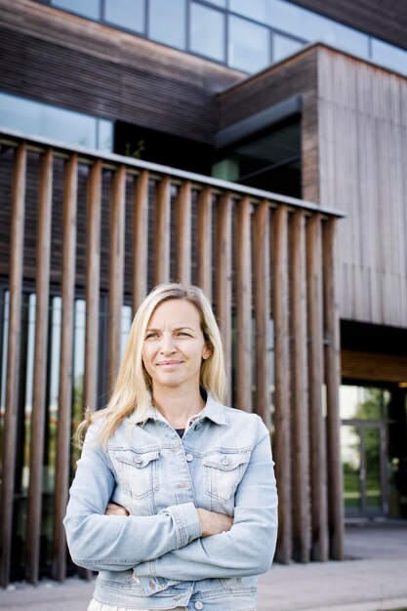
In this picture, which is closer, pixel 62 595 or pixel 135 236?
pixel 62 595

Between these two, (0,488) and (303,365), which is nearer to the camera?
(0,488)

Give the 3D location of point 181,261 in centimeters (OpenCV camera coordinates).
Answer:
(-26, -52, 912)

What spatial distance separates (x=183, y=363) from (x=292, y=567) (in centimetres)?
724

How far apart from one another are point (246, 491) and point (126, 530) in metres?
0.37

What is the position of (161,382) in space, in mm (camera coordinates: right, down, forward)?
(-126, 230, 2354)

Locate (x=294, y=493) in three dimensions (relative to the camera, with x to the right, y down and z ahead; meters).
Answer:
(1.12, 2.31, 9.65)

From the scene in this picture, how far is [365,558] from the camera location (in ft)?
32.5

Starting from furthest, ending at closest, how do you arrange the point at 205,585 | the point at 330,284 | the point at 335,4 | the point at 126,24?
the point at 335,4 > the point at 126,24 > the point at 330,284 > the point at 205,585

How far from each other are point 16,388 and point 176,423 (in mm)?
5638

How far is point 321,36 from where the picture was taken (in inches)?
595

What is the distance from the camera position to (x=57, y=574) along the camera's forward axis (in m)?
7.71

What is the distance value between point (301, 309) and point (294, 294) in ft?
0.74

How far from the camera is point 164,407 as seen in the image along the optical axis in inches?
94.1

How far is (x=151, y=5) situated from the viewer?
13.1m

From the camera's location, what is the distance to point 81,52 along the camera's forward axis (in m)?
12.1

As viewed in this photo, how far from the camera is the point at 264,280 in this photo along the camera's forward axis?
985 cm

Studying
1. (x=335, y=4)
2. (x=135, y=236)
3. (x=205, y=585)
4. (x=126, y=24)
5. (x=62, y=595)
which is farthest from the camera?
(x=335, y=4)

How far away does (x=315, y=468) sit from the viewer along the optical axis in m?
9.80

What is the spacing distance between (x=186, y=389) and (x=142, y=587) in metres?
0.59

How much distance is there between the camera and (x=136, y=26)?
507 inches

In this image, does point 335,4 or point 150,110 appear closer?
point 150,110

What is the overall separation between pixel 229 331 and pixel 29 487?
3.04 metres
